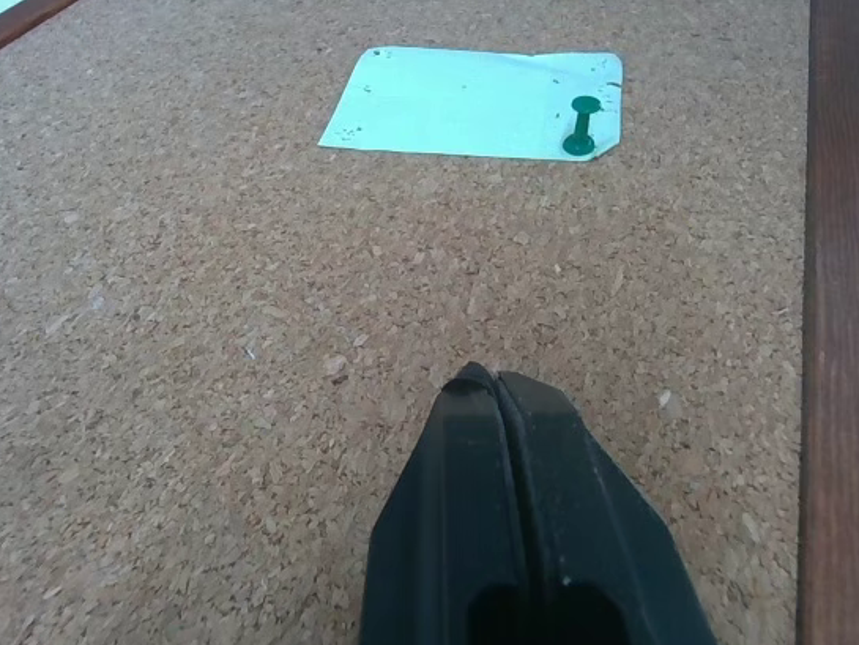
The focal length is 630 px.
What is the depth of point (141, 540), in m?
0.100
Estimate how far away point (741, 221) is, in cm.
13.4
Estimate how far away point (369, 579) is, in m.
0.068
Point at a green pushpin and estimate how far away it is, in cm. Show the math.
Position in the image: (580, 126)
Endpoints: (577, 155), (586, 97)
Span in the image = √((586 − 577)² + (155 − 97)²) = 59 px
Physical span ≈ 1.4 cm
Depth = focal length × physical span ÷ span in the image = 630 × 1.4 ÷ 59 = 14.9 cm
